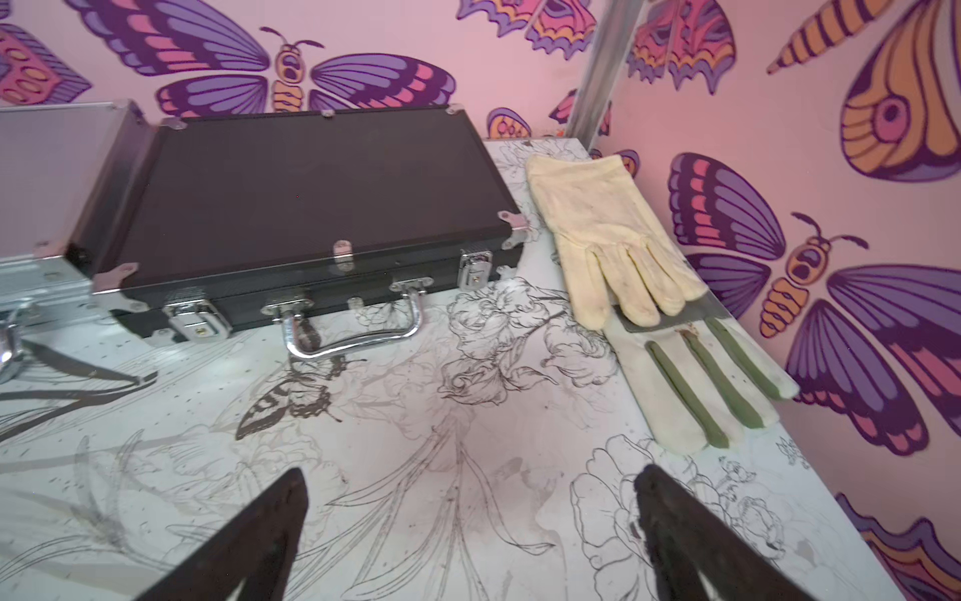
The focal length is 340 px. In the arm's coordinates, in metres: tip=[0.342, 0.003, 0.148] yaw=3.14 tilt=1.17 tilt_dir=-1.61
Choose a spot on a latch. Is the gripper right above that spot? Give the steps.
Latch: pixel (198, 320)
Going straight down, the gripper lands at: (455, 548)
Error right in the picture: about -0.185 m
Error up in the picture: about 0.116 m
Picture right, in the arm's axes = (cos(yaw), sin(yaw)) = (cos(3.14), sin(3.14)) = (-1.000, 0.002)
Picture up, in the arm's axes = (-sin(yaw), cos(yaw)) = (-0.002, -1.000)
Move = error right * picture right + error up * picture up = -0.185 * (-1.000, 0.002) + 0.116 * (-0.002, -1.000) = (0.185, -0.116) m
New position = tip + move = (0.342, 0.003) + (0.185, -0.116) = (0.527, -0.113) m
Distance to move = sqrt(0.185^2 + (-0.116)^2) = 0.218 m
Lined up (within 0.02 m)? 0.218 >= 0.02, so no
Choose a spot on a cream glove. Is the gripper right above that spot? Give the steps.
Cream glove: pixel (615, 245)
Going straight down, the gripper lands at: (455, 548)
Error right in the picture: about 0.152 m
Error up in the picture: about 0.233 m
Picture right, in the arm's axes = (cos(yaw), sin(yaw)) = (cos(3.14), sin(3.14)) = (-1.000, 0.002)
Picture up, in the arm's axes = (-sin(yaw), cos(yaw)) = (-0.002, -1.000)
Move = error right * picture right + error up * picture up = 0.152 * (-1.000, 0.002) + 0.233 * (-0.002, -1.000) = (-0.152, -0.233) m
New position = tip + move = (0.342, 0.003) + (-0.152, -0.233) = (0.190, -0.230) m
Distance to move = sqrt((-0.152)^2 + (-0.233)^2) = 0.278 m
Lined up (within 0.02 m)? 0.278 >= 0.02, so no
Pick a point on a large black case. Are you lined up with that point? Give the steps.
Large black case: pixel (252, 199)
Going straight down, the gripper lands at: (455, 548)
Error right in the picture: about -0.173 m
Error up in the picture: about 0.206 m
Picture right, in the arm's axes = (cos(yaw), sin(yaw)) = (cos(3.14), sin(3.14)) = (-1.000, 0.002)
Picture up, in the arm's axes = (-sin(yaw), cos(yaw)) = (-0.002, -1.000)
Move = error right * picture right + error up * picture up = -0.173 * (-1.000, 0.002) + 0.206 * (-0.002, -1.000) = (0.173, -0.206) m
New position = tip + move = (0.342, 0.003) + (0.173, -0.206) = (0.515, -0.203) m
Distance to move = sqrt(0.173^2 + (-0.206)^2) = 0.269 m
Lined up (within 0.02 m)? 0.269 >= 0.02, so no
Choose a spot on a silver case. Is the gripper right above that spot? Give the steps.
Silver case: pixel (75, 151)
Going straight down, the gripper lands at: (455, 548)
Error right in the picture: about -0.332 m
Error up in the picture: about 0.244 m
Picture right, in the arm's axes = (cos(yaw), sin(yaw)) = (cos(3.14), sin(3.14)) = (-1.000, 0.002)
Picture up, in the arm's axes = (-sin(yaw), cos(yaw)) = (-0.002, -1.000)
Move = error right * picture right + error up * picture up = -0.332 * (-1.000, 0.002) + 0.244 * (-0.002, -1.000) = (0.332, -0.245) m
New position = tip + move = (0.342, 0.003) + (0.332, -0.245) = (0.674, -0.242) m
Distance to move = sqrt(0.332^2 + (-0.245)^2) = 0.413 m
Lined up (within 0.02 m)? 0.413 >= 0.02, so no
